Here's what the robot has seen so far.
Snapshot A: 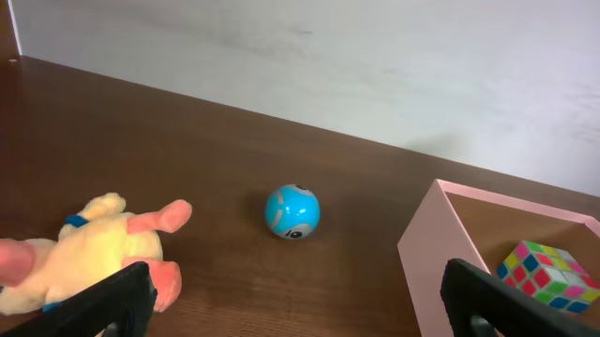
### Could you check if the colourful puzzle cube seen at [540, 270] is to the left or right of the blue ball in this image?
Right

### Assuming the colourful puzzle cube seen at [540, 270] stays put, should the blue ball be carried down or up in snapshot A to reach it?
Down

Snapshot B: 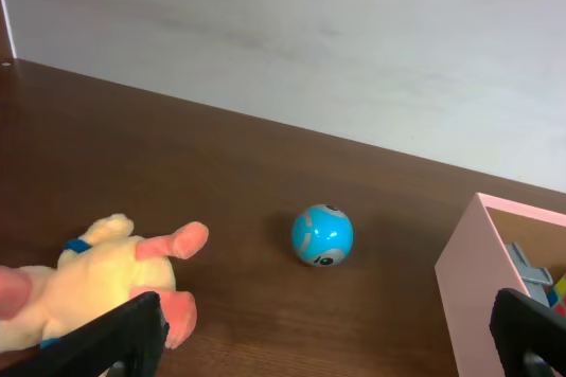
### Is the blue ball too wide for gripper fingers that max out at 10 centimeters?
No

